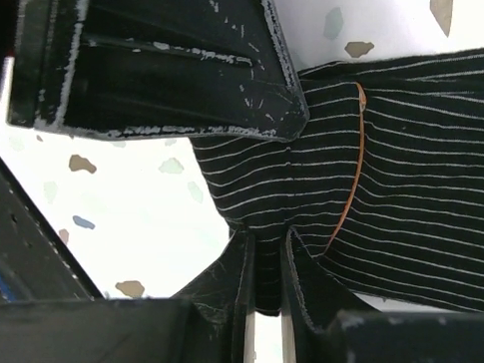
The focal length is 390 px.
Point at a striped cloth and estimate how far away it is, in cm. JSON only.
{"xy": [465, 221], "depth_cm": 14.1}
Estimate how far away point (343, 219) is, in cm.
15.0
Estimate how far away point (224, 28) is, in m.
0.10
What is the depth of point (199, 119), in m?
0.11
